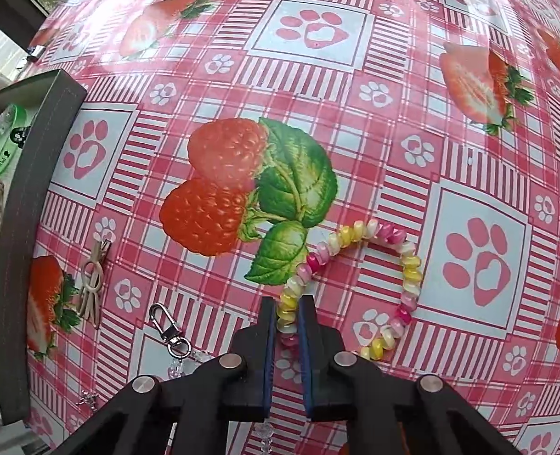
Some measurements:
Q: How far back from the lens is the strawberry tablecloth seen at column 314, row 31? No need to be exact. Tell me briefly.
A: Maybe 16 cm.
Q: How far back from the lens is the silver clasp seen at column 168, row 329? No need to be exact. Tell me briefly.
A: Maybe 13 cm.
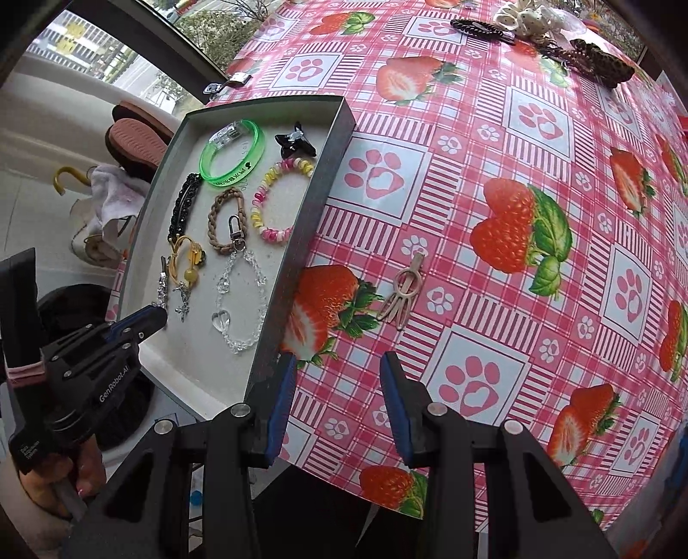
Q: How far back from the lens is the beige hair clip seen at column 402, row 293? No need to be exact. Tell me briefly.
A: Maybe 18 cm.
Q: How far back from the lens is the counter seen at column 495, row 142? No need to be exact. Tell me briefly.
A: Maybe 17 cm.
